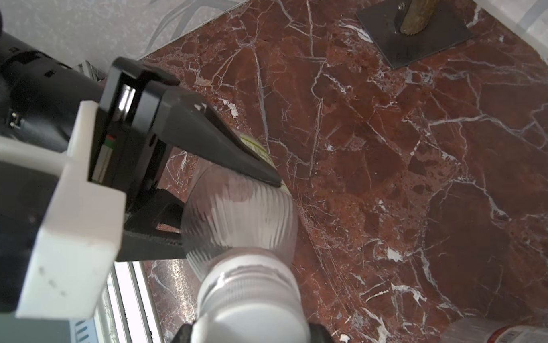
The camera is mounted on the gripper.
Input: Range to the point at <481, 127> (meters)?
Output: 0.439 m
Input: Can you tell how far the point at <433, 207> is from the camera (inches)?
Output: 15.8 in
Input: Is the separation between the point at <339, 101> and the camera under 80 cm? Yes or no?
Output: yes
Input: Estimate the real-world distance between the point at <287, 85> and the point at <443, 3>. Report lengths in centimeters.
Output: 31.7 cm
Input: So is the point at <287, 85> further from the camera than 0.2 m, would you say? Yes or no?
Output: yes
